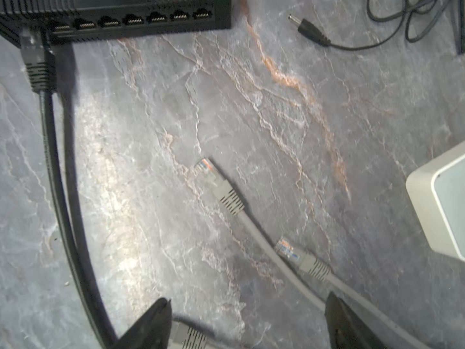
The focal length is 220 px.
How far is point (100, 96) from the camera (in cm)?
14.9
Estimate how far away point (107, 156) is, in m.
0.149
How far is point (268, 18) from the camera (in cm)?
16.3
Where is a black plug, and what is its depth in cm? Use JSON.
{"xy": [308, 30], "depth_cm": 16.2}
